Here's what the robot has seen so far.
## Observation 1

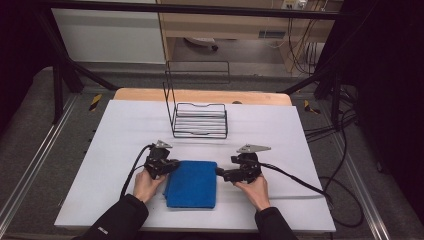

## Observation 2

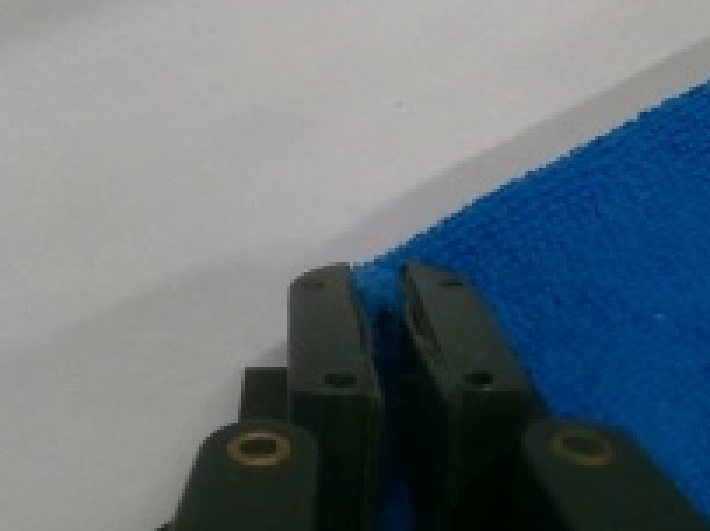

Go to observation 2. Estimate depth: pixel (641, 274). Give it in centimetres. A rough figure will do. 11 cm
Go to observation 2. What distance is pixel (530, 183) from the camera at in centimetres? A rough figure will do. 11 cm
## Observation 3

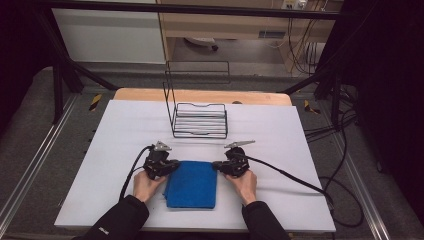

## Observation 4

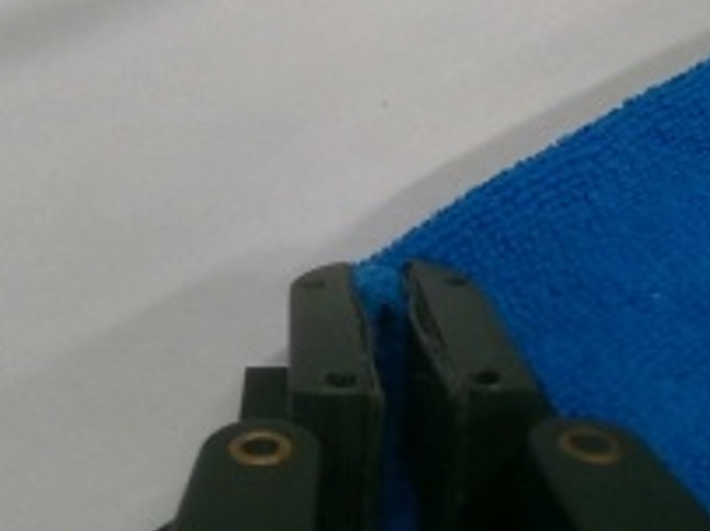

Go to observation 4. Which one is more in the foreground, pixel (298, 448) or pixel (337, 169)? pixel (298, 448)
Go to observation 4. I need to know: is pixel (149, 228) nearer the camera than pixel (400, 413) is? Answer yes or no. no
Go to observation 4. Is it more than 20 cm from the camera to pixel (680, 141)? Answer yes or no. no
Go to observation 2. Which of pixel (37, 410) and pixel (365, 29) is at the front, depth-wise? pixel (37, 410)
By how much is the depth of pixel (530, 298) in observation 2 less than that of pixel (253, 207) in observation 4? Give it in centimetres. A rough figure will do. 2 cm
